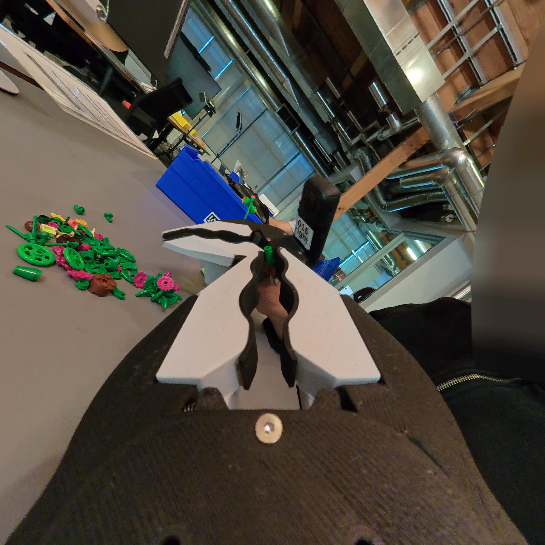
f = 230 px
<question>Find the real distance, not the image one, between point (202, 345) and point (394, 125). I need it in meters.</question>
<answer>3.40</answer>
<question>point (457, 419) further than 0.096 m from cam</question>
<answer>Yes.</answer>
<question>Compared with point (357, 46), is point (202, 345) farther from the camera?</question>
<answer>No.</answer>
<question>How much distance separates the camera from point (433, 1) in meters?</question>
<answer>2.30</answer>
<question>If you measured from the camera, how much farther would point (394, 125) be than point (466, 176) in meters?</question>
<answer>0.46</answer>
<question>Distance from camera to point (77, 512): does it exceed 0.09 m?</question>
<answer>No.</answer>
